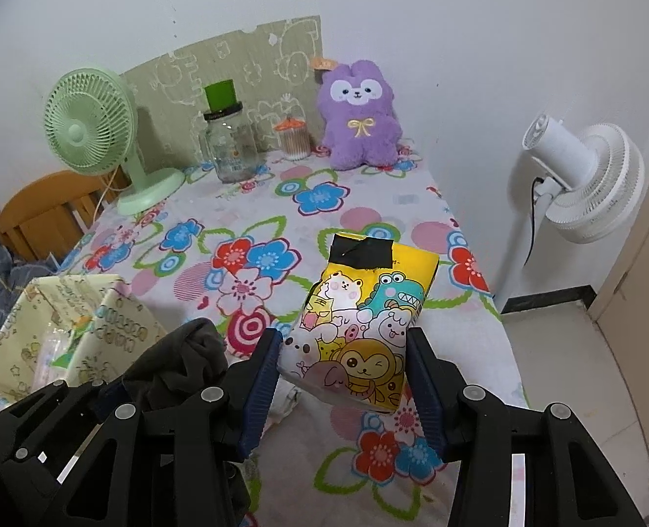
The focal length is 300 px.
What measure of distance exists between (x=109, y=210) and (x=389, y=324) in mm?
710

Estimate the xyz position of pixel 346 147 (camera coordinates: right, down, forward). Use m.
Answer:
(0.035, -0.193, 0.475)

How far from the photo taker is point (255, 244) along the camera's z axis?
38.0 centimetres

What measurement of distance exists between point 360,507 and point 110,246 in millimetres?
543

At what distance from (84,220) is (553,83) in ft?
4.414

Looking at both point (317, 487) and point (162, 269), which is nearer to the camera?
point (317, 487)

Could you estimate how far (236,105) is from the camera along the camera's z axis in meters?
0.450

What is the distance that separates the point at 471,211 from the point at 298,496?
75.2 cm

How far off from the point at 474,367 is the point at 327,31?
59.7 centimetres

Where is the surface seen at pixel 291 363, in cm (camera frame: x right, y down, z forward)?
(-1.3, 3.9, 11.3)

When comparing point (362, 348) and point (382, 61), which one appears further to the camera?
point (382, 61)

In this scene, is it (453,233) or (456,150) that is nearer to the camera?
(453,233)

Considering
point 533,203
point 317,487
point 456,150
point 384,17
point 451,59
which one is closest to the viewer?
point 317,487

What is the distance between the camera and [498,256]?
2.690 feet

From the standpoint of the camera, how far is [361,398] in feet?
0.328

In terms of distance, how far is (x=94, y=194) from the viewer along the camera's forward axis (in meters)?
0.675

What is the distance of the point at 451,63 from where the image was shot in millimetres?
480

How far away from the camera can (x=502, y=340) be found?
227 millimetres

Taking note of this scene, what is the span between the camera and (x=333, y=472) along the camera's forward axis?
17.4cm

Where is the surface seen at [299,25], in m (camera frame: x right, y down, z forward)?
(-0.057, -0.458, 0.448)

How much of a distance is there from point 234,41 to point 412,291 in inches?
24.19

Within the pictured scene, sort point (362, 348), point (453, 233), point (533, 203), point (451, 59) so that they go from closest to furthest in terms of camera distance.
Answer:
point (362, 348)
point (453, 233)
point (451, 59)
point (533, 203)

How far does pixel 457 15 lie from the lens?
0.405 m
